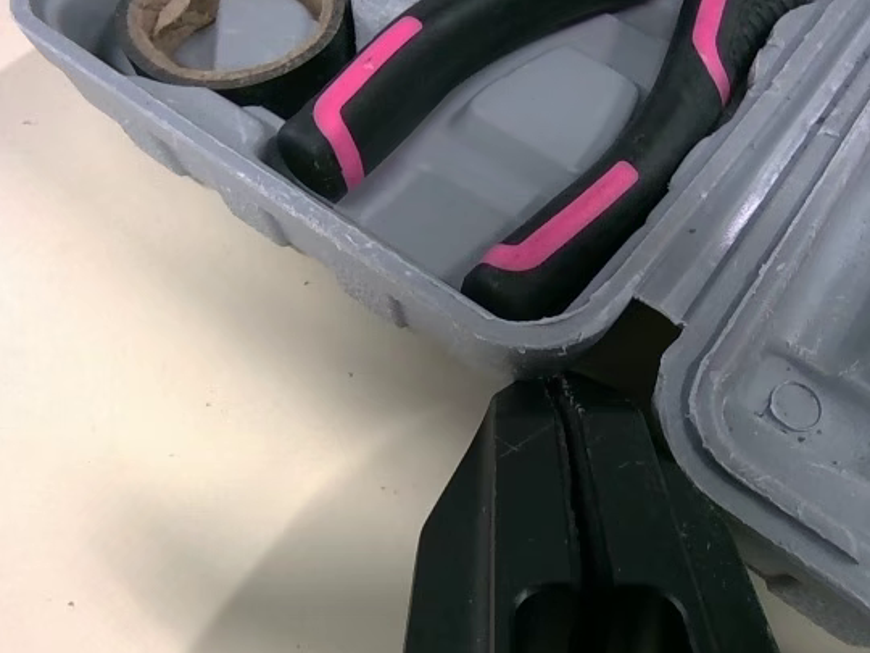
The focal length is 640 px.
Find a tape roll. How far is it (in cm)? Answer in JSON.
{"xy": [316, 36], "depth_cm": 11.5}
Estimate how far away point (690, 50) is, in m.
0.110
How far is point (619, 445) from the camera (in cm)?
7.7
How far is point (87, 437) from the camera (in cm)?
9.6
